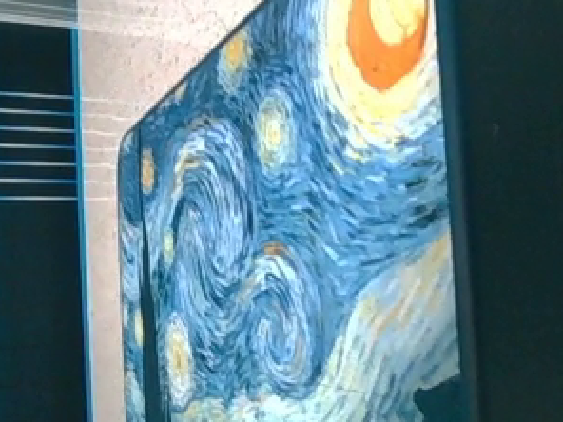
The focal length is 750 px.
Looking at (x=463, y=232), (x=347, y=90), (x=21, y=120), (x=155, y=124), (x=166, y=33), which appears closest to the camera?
(x=463, y=232)

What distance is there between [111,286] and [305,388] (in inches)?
19.87

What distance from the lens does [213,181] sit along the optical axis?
6.37 inches

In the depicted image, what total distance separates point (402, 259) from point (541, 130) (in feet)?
0.078

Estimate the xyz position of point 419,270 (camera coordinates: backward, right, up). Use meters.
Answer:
(-0.094, 0.018, -0.008)

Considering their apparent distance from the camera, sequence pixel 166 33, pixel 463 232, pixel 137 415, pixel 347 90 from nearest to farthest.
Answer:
1. pixel 463 232
2. pixel 347 90
3. pixel 137 415
4. pixel 166 33

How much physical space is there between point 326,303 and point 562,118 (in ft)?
0.149

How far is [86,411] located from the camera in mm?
755

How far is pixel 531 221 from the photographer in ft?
0.293

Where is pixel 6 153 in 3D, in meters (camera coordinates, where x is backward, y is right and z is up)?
(-0.770, -0.281, 0.059)

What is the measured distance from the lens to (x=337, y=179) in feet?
0.373

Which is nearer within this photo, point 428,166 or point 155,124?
point 428,166

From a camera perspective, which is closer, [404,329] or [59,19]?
[404,329]

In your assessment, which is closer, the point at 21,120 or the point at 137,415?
the point at 137,415

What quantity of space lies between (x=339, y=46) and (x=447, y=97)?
28 mm

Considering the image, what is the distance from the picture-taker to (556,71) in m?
0.094

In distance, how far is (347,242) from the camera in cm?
11.1

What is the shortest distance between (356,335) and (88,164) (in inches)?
24.15

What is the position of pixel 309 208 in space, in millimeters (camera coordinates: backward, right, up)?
(-122, 5, 0)

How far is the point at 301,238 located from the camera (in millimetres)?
125

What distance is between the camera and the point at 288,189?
13.0cm

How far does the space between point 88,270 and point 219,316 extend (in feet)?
1.833

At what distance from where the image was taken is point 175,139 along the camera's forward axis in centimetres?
18.5
